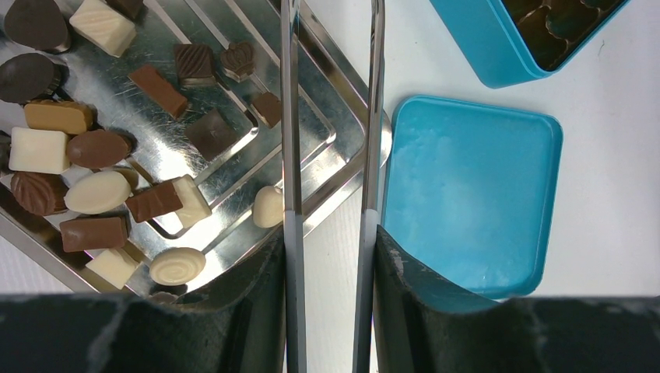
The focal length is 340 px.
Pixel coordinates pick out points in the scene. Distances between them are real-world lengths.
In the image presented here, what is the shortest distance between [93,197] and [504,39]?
1.034 feet

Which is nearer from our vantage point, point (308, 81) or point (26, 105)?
point (26, 105)

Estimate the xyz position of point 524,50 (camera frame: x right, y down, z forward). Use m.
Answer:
(0.142, -0.104, 0.251)

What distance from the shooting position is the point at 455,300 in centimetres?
6.8

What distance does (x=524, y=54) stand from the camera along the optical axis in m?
0.25

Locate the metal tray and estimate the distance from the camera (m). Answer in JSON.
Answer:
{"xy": [327, 132], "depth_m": 0.277}

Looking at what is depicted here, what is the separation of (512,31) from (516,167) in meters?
0.14

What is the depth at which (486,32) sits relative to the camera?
0.26 m

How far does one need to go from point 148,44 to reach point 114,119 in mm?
58

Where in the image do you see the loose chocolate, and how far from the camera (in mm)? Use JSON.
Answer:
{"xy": [97, 148], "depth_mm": 218}

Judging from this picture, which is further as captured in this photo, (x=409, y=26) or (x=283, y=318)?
(x=409, y=26)

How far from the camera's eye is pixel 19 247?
21.7 cm

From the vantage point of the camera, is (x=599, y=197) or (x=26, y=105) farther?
(x=599, y=197)

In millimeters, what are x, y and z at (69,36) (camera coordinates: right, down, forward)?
(-167, -95, 209)

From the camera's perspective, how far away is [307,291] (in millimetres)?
289

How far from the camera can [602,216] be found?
37.6cm

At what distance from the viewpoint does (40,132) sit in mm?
207

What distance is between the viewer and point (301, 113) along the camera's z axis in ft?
0.88

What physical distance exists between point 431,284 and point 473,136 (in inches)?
10.48

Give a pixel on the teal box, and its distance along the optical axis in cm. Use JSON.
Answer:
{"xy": [482, 47], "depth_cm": 27.8}
